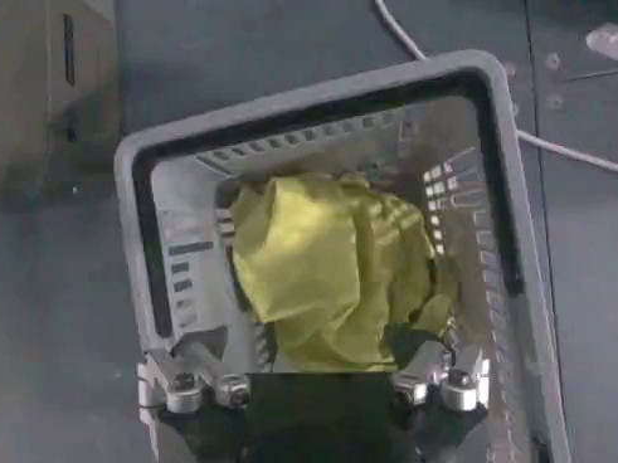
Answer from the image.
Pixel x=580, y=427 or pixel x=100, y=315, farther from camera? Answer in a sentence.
In terms of distance to the camera, between pixel x=580, y=427 and pixel x=100, y=315 the larger belongs to pixel x=100, y=315.
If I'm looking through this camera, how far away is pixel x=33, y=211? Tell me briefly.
In camera coordinates, pixel x=33, y=211 has a depth of 495 mm.
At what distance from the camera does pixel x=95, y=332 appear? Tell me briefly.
Along the camera's viewing axis, pixel x=95, y=332 is 489 mm out.
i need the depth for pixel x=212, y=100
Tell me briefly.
The distance between the lens and pixel x=212, y=100 is 453 mm.
